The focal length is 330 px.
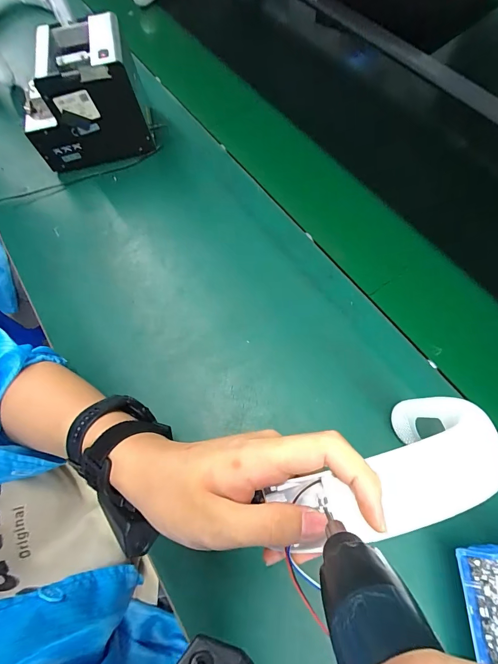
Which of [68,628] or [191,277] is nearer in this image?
[68,628]

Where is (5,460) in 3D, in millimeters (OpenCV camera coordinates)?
(-221, 116, 306)

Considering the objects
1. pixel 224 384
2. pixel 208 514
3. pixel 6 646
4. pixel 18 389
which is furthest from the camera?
pixel 224 384

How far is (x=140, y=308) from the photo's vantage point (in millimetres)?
484

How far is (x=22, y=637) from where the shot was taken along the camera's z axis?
0.23 m

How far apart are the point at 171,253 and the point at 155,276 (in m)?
0.05

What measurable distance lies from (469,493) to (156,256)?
0.48 m

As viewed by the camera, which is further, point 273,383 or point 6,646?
point 273,383

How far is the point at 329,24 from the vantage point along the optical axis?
2.661 feet

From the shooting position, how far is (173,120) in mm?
615

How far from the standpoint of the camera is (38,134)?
1.722ft

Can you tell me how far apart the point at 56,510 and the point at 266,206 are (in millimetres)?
488

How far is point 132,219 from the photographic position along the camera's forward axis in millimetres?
556

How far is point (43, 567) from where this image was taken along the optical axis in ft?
1.04

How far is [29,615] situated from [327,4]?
45.52 inches

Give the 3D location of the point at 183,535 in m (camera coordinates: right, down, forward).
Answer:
(-0.039, 0.120, 0.199)

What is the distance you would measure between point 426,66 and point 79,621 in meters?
1.03

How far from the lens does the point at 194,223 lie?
56.3 cm

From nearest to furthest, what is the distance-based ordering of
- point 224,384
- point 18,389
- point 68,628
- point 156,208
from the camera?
point 68,628 → point 18,389 → point 224,384 → point 156,208

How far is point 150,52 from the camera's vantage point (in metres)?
0.84

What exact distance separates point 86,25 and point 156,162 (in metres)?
0.20

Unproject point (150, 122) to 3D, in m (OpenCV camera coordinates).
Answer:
(-0.168, -0.358, 0.569)

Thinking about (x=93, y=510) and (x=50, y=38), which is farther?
(x=50, y=38)
